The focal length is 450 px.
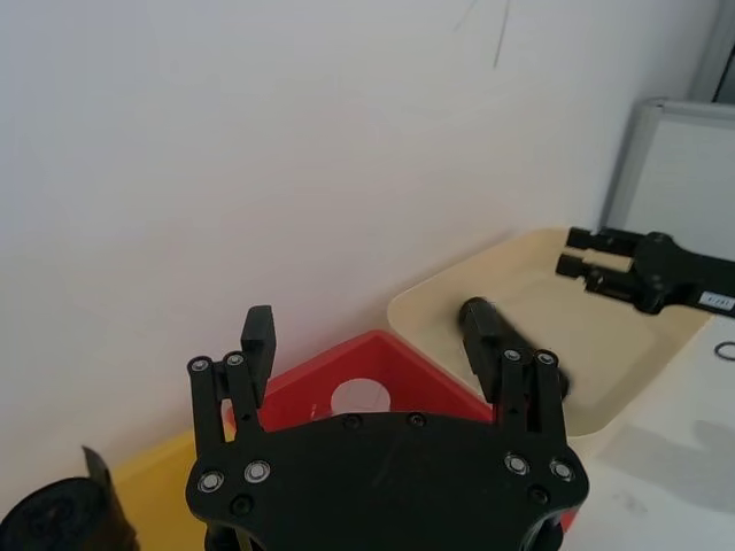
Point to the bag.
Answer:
(561, 380)

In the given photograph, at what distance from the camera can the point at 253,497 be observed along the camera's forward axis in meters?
0.100

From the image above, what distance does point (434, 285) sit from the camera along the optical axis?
1.949 ft

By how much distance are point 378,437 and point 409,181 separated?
1.362ft

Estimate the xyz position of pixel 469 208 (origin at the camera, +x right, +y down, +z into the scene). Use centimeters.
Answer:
(13.8, -9.2, 60.6)

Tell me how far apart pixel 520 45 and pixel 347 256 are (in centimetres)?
32.9

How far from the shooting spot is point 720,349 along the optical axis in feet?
2.124

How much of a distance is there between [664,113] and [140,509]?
0.982m

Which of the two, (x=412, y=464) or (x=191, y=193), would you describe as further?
(x=191, y=193)

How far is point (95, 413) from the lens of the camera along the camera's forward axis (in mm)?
355

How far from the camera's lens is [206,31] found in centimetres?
29.6

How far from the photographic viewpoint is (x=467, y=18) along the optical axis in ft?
1.487

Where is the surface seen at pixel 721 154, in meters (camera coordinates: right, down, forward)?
(0.621, -0.215, 0.782)

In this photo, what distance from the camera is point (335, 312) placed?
1.661 feet

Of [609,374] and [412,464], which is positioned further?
[609,374]

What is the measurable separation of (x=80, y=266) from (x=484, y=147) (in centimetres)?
46.1

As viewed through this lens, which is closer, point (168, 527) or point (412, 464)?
point (412, 464)

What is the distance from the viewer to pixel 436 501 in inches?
3.90
